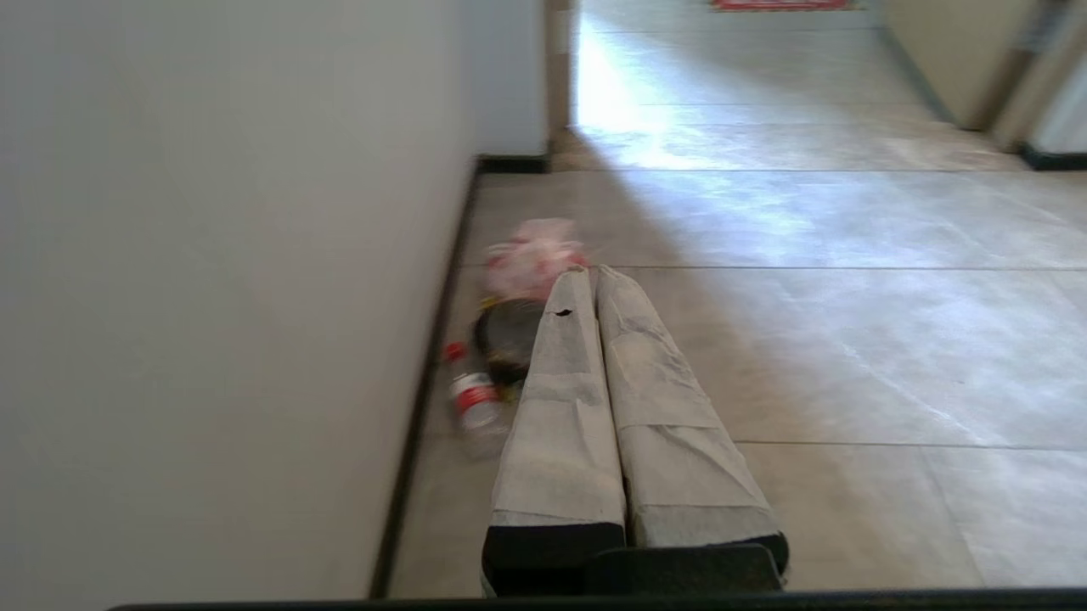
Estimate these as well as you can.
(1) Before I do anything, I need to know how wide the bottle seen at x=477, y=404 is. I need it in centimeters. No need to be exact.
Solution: It's about 7 cm across.
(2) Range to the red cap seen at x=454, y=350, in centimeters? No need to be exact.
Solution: I'd estimate 94 cm.
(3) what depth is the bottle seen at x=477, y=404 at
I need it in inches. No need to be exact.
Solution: Roughly 34 in from the viewpoint.
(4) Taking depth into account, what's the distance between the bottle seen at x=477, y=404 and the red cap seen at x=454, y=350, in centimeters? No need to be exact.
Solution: Approximately 13 cm.
